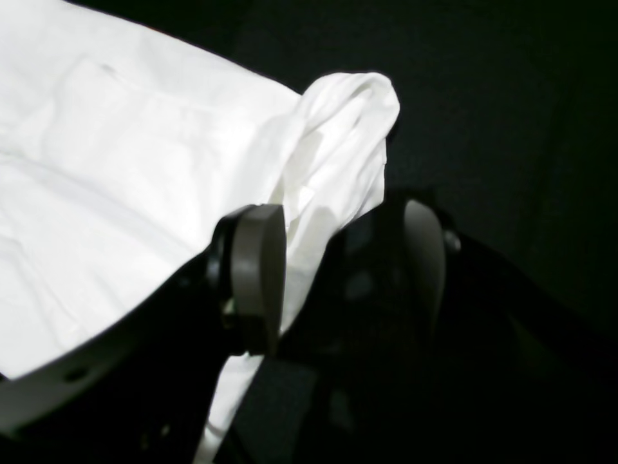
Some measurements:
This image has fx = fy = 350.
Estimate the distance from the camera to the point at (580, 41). Roughly 0.226 m.
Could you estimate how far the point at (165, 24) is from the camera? Roughly 0.232 m.
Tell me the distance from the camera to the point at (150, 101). Roughly 0.223 m.
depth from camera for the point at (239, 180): Roughly 0.205 m.
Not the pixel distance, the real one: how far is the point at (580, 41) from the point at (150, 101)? Roughly 0.288 m.
